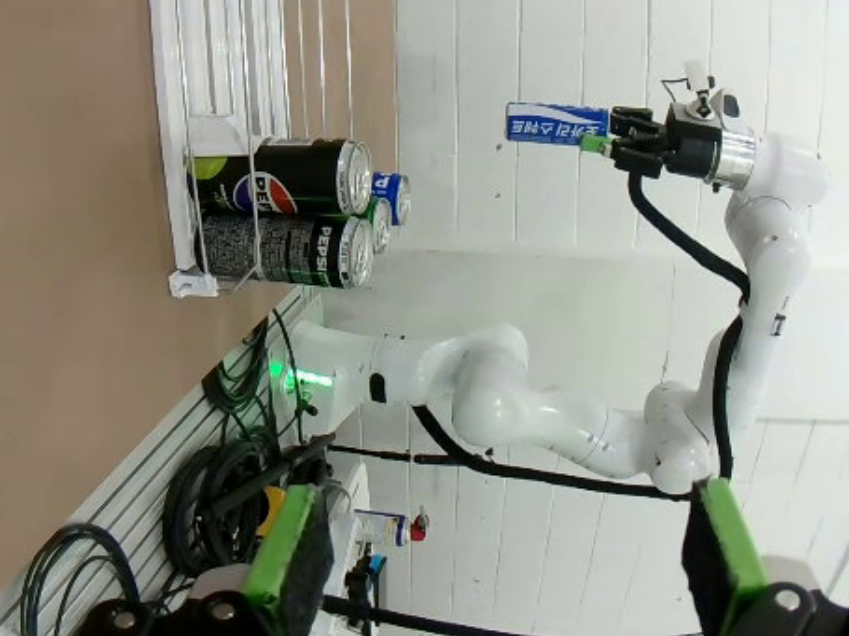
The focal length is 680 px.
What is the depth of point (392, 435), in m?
2.16
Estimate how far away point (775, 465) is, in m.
2.02
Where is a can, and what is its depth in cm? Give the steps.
Location: (301, 174)
Opposite edges: (194, 176), (370, 176)
Apparent size = 370 - 194 = 176 px
Real size ≈ 13.3 cm
Distance = focal length × real size / apparent size = 680 × 13.3 / 176 = 51.4 cm
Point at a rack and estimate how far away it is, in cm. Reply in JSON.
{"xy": [250, 19], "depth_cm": 57.8}
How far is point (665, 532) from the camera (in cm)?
218.0
